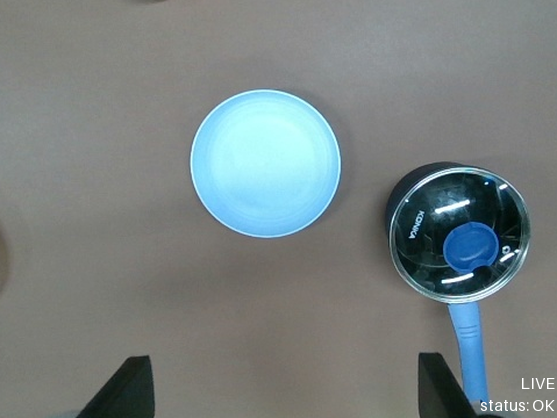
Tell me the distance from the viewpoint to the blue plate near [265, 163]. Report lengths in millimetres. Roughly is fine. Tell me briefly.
Around 618 mm.
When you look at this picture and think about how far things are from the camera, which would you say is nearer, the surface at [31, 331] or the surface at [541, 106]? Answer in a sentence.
The surface at [541, 106] is nearer.
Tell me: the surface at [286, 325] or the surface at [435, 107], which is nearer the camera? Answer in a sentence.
The surface at [435, 107] is the nearer one.
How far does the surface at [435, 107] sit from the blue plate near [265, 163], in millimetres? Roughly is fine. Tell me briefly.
Approximately 239 mm.
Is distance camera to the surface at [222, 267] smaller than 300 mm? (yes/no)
No
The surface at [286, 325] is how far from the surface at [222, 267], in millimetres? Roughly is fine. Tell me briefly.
Roughly 127 mm.
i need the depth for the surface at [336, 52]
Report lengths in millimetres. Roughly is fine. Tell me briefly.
578 mm from the camera.
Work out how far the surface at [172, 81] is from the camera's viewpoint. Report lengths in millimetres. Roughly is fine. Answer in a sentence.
I'd estimate 611 mm.
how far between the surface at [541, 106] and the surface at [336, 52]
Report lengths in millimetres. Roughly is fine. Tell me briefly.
Roughly 279 mm.
